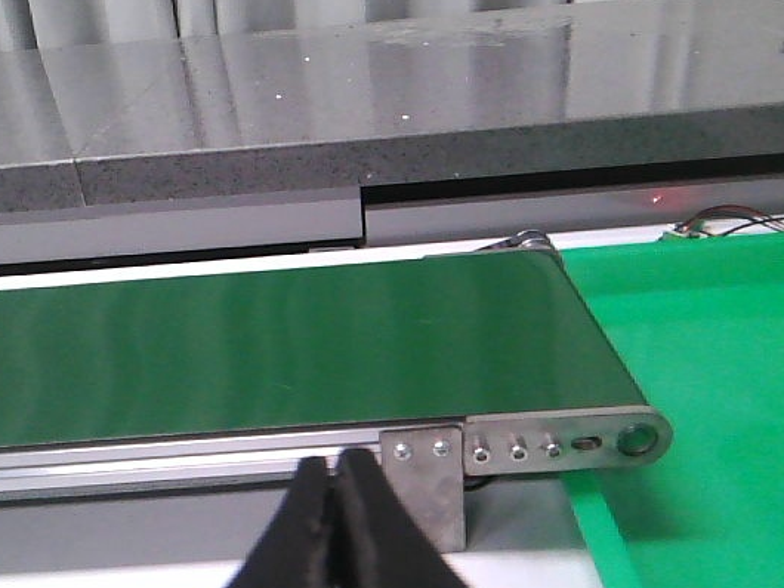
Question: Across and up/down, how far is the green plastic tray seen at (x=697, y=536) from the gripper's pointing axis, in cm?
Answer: 15.4 cm to the right, then 13.2 cm down

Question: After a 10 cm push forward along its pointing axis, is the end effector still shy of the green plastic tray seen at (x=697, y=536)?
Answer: yes

